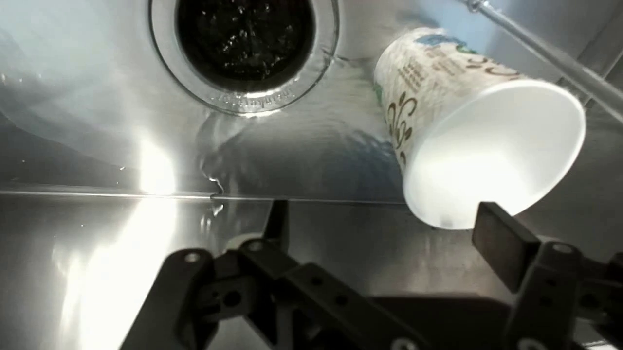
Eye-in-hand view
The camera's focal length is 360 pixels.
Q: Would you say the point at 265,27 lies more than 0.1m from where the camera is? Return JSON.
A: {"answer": true}
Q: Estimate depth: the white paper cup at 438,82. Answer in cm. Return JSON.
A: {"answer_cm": 16.6}
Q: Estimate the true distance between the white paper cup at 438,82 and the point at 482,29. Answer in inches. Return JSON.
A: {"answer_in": 5.0}
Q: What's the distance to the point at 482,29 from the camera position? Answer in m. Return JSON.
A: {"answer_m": 0.257}
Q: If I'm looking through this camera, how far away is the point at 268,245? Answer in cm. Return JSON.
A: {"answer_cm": 11.8}
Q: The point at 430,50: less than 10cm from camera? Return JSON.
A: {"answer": false}
